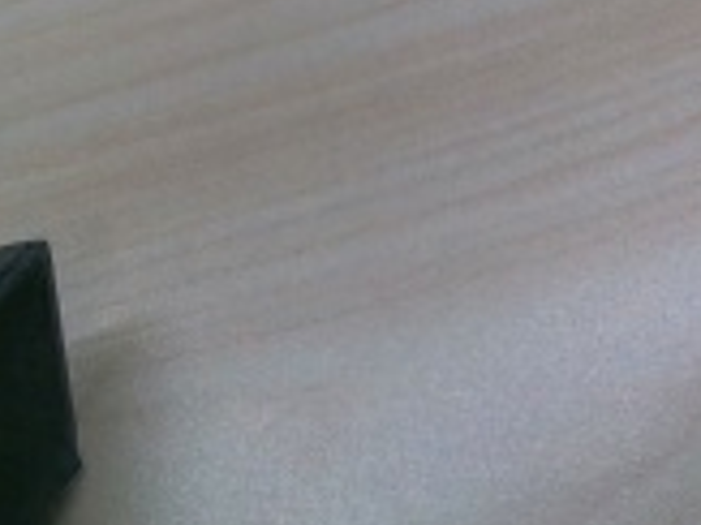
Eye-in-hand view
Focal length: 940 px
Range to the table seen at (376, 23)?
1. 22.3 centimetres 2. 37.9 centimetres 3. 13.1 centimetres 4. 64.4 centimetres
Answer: 3.
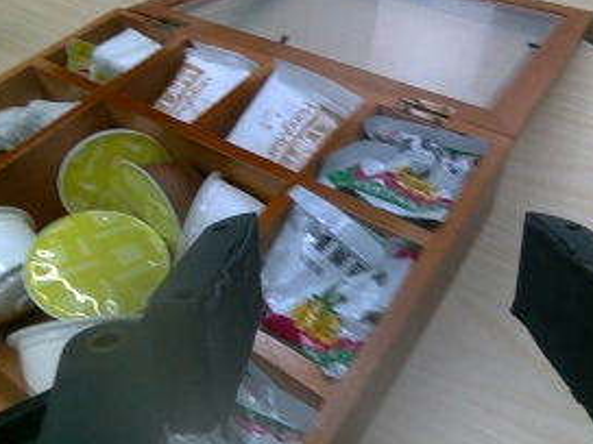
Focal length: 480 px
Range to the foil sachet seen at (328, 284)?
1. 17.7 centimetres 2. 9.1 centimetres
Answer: 1.
